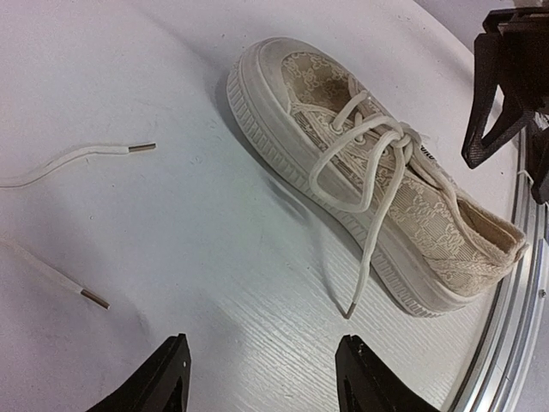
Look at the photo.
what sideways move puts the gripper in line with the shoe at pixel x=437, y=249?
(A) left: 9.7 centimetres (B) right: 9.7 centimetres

(B) right: 9.7 centimetres

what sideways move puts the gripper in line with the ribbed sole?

left: 1.3 centimetres

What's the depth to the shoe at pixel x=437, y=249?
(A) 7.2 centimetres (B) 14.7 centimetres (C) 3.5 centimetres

(B) 14.7 centimetres

